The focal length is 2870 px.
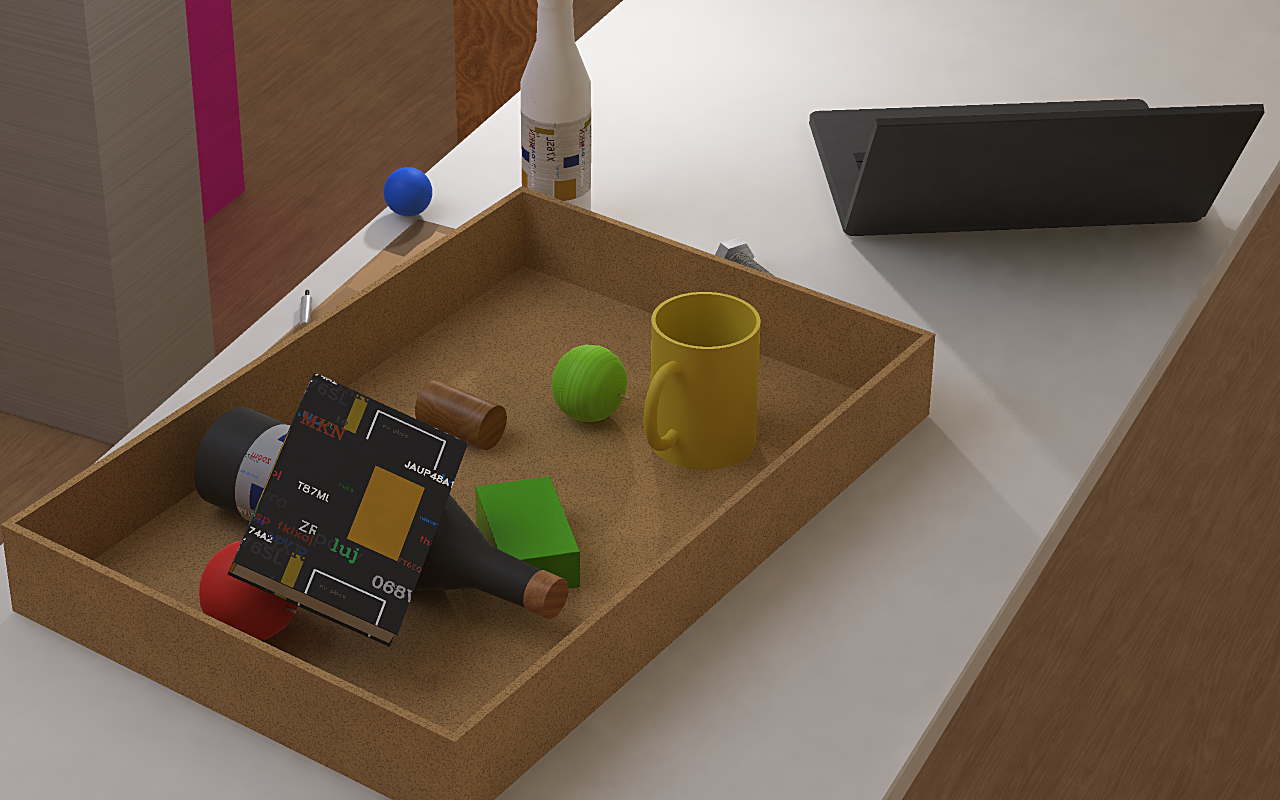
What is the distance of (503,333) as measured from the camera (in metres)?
2.343

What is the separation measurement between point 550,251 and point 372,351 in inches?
7.98

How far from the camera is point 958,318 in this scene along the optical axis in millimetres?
2378

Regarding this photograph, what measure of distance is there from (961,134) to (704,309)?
0.289 meters

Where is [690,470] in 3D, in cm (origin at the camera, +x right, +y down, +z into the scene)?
(3.8, 5.4, 218.1)

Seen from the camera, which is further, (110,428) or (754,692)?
(110,428)

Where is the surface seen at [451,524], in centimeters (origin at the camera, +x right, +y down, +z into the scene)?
(-13.2, 8.7, 200.7)

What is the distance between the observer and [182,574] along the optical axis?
2064 millimetres

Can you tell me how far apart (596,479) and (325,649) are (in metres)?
0.280

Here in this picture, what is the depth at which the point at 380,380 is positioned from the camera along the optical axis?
2.282 m

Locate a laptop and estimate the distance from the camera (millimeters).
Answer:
[1027, 164], 2388 millimeters

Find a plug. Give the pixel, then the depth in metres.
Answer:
[305,309], 2.359 metres

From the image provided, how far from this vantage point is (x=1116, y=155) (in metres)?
2.385

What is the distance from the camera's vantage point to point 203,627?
1903 mm

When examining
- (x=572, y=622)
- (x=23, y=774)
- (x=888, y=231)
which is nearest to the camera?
(x=23, y=774)

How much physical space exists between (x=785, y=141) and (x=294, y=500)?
0.837 meters

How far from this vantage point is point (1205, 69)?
2769mm

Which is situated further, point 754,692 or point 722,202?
point 722,202

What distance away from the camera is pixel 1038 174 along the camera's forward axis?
2.408 m
